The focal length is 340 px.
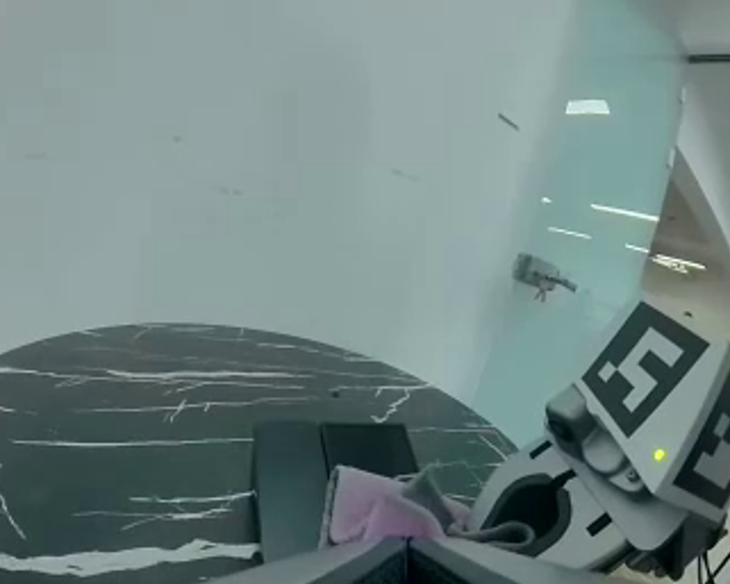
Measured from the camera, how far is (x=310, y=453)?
21.2cm

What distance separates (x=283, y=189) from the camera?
0.762 meters

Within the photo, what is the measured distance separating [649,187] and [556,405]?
1.649 meters

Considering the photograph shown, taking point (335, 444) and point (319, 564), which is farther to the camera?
point (335, 444)

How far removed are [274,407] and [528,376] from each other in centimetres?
95.5

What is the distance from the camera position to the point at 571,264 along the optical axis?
113.9 cm

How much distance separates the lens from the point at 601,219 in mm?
1157

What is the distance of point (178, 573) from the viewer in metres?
0.173

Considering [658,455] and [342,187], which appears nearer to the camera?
[658,455]

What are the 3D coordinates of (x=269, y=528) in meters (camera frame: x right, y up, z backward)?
(-0.059, -0.132, -0.165)

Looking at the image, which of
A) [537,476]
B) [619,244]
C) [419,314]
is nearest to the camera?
[537,476]

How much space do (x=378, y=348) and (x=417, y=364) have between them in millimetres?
138

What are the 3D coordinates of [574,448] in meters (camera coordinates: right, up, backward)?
(0.110, -0.079, -0.147)

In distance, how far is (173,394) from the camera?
0.408 metres

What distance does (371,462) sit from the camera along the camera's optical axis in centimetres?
22.1

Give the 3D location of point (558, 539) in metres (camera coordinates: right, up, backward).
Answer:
(0.094, -0.117, -0.122)

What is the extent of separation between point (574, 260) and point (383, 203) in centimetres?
76.8

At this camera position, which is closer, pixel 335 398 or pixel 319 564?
pixel 319 564

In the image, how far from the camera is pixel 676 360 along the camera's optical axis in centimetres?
10.5

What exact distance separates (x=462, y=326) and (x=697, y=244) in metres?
4.357

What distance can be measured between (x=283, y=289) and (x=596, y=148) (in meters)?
1.178

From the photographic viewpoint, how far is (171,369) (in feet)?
1.553

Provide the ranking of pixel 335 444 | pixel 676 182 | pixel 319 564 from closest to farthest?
pixel 319 564 → pixel 335 444 → pixel 676 182
